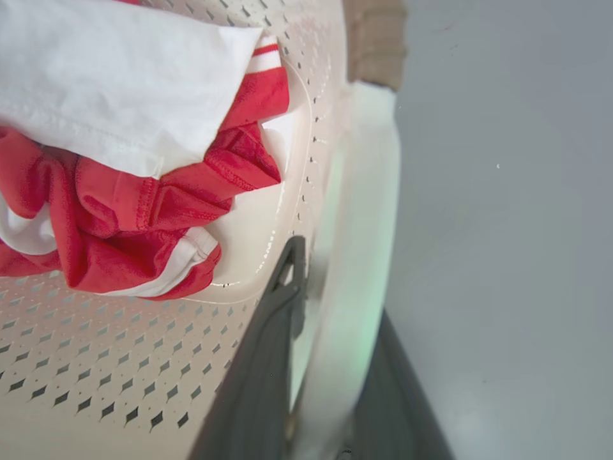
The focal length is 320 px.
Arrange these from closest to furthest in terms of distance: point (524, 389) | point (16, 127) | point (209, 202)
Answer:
1. point (16, 127)
2. point (209, 202)
3. point (524, 389)

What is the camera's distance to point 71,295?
224 mm

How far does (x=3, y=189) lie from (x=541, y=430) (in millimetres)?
527

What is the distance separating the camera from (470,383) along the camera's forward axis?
344 mm

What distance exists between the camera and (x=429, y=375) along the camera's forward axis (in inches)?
13.64

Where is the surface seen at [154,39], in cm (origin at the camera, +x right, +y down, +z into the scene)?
(-7.7, -9.6, 15.8)

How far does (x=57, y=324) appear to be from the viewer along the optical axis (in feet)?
0.680

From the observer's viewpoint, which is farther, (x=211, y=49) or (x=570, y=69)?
(x=570, y=69)

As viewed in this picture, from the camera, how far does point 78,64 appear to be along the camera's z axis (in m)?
0.153

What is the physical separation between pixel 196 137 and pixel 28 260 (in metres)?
0.138

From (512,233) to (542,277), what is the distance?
0.189ft

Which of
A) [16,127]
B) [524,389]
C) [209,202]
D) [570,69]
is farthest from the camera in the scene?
[524,389]

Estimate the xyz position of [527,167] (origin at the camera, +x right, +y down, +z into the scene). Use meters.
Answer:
(0.205, -0.059, 0.287)

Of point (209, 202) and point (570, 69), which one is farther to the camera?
point (570, 69)

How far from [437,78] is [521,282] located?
0.706 feet

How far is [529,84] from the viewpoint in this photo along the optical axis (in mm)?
268

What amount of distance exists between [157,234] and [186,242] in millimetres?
18

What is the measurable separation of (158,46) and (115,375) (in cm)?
19.1

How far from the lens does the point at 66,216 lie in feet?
0.567

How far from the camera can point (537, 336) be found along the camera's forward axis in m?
0.323

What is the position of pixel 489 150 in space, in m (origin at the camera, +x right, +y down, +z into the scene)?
(0.169, -0.074, 0.287)

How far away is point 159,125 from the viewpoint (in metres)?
0.175

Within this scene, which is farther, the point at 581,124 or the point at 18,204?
the point at 581,124
